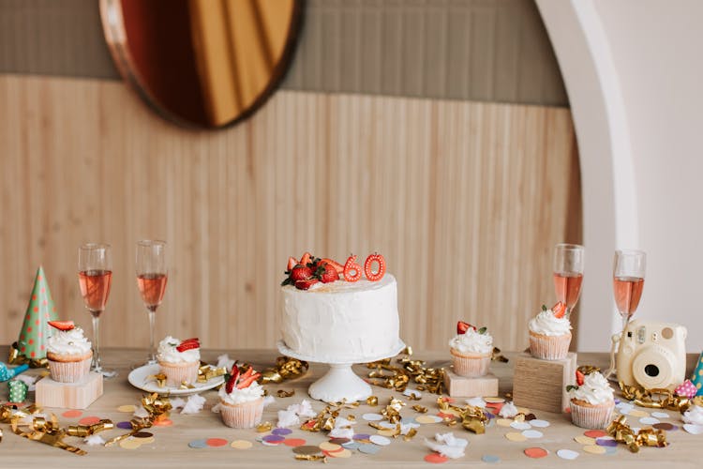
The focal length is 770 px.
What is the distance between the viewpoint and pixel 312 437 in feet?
4.42

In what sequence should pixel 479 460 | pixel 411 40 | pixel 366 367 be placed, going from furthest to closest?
pixel 411 40
pixel 366 367
pixel 479 460

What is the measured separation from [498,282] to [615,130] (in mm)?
728

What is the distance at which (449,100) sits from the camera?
2926 millimetres

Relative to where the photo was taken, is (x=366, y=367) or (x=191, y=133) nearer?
(x=366, y=367)

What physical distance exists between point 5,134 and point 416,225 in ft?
5.55

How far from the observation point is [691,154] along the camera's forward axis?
260cm

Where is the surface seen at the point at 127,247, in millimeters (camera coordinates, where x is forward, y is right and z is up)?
(3119, -908, -51)

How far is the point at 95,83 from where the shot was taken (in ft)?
9.98

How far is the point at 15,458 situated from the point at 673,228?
223 cm

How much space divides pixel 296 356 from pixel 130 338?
1857mm

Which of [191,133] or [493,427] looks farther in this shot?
[191,133]

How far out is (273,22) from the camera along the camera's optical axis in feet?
9.52

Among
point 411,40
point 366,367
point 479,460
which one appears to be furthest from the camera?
point 411,40

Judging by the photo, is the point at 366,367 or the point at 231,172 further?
the point at 231,172

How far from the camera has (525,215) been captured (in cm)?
297

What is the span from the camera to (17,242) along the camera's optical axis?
124 inches

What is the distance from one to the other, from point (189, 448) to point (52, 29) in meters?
2.29

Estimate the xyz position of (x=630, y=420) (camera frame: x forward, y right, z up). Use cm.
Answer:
(144, 52, -35)

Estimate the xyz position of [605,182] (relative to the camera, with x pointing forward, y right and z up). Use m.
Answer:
(2.74, 0.91, 0.19)

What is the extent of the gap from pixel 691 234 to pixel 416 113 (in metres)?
1.07

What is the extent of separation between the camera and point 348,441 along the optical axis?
132 centimetres

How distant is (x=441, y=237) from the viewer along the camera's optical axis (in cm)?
302
